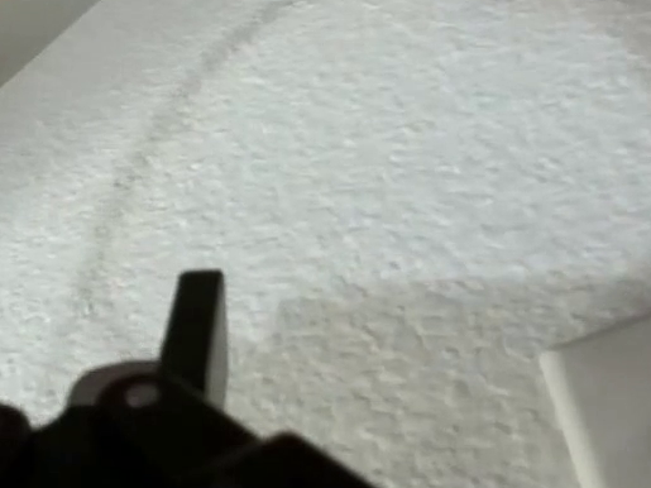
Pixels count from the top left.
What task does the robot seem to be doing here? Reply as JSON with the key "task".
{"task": "unclear"}
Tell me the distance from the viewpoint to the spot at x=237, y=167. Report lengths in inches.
12.5 inches.
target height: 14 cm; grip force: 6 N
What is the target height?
14 cm
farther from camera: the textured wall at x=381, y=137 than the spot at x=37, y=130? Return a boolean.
False
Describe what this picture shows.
A dark gripper part is at the lower left in front of a rough, pale surface with a faint dark curved mark, and part of a plain pale object shows at the lower right.
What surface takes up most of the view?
A bumpy white wall
